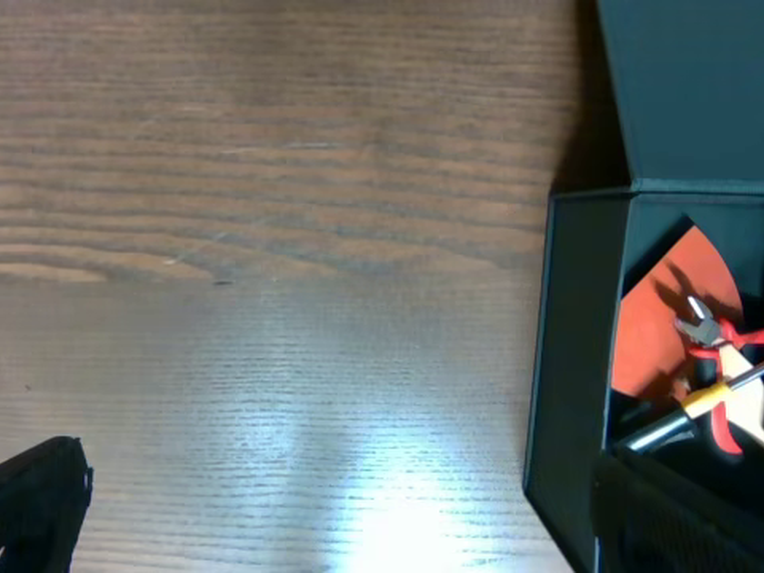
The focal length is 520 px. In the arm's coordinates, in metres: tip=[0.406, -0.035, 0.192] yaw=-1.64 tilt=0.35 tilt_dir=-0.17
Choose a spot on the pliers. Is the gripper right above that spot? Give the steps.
Pliers: at (713, 333)
Spot straight below the gripper: (326, 308)
Gap right in the picture ≈ 0.199 m
Gap up in the picture ≈ -0.005 m
Picture right, in the arm's axes = (cos(yaw), sin(yaw)) = (cos(-1.64), sin(-1.64)) = (-0.069, -0.998)
Picture up, in the arm's axes = (-sin(yaw), cos(yaw)) = (0.998, -0.069)
Move = gap right · picture right + gap up · picture up = 0.199 · (-0.069, -0.998) + (-0.005) · (0.998, -0.069) = (-0.019, -0.198) m
New position = tip + move = (0.406, -0.035) + (-0.019, -0.198) = (0.387, -0.233) m
Distance to move = √((-0.019)² + (-0.198)²) = 0.199 m
Lined up (within 0.02 m)? 0.199 ≥ 0.02, so no
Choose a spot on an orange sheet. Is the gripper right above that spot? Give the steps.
Orange sheet: at (689, 272)
Spot straight below the gripper: (326, 308)
Gap right in the picture ≈ 0.198 m
Gap up in the picture ≈ 0.024 m
Picture right, in the arm's axes = (cos(yaw), sin(yaw)) = (cos(-1.64), sin(-1.64)) = (-0.069, -0.998)
Picture up, in the arm's axes = (-sin(yaw), cos(yaw)) = (0.998, -0.069)
Move = gap right · picture right + gap up · picture up = 0.198 · (-0.069, -0.998) + 0.024 · (0.998, -0.069) = (0.010, -0.199) m
New position = tip + move = (0.406, -0.035) + (0.010, -0.199) = (0.416, -0.234) m
Distance to move = √(0.010² + (-0.199)²) = 0.199 m
Lined up (within 0.02 m)? 0.199 ≥ 0.02, so no
